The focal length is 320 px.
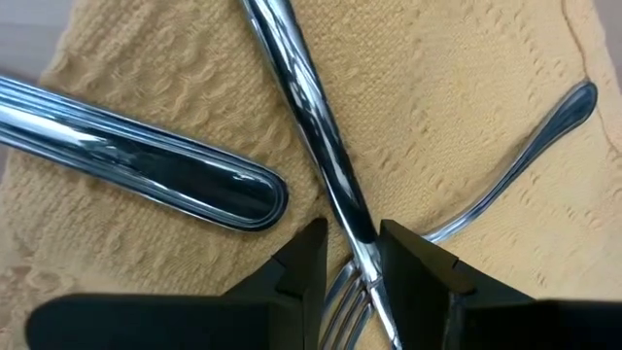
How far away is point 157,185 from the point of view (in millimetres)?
78

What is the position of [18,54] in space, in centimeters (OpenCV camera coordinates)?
(-6.1, -2.6, 6.5)

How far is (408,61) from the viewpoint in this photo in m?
0.098

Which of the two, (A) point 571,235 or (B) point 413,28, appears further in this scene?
(A) point 571,235

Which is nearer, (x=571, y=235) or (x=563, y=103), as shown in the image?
(x=563, y=103)

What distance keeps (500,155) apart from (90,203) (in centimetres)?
14.1

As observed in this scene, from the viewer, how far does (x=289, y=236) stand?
0.325 ft

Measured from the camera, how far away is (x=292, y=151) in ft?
0.301

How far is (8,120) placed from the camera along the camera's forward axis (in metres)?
0.067

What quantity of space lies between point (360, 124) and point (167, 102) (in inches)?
2.13

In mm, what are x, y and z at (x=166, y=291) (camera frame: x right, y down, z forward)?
(-42, 33, 90)

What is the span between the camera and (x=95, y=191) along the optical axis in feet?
0.248

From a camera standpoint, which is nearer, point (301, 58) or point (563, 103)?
point (301, 58)

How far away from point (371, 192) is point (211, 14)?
2.74 inches

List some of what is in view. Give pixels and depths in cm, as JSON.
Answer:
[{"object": "shiny silver metal fork", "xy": [322, 146], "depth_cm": 8.9}, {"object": "thin curved silver handle", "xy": [530, 156], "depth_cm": 13.3}]

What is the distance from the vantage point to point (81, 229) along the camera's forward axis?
7.8 cm

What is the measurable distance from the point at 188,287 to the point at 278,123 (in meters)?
0.055

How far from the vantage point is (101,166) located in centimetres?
7.4
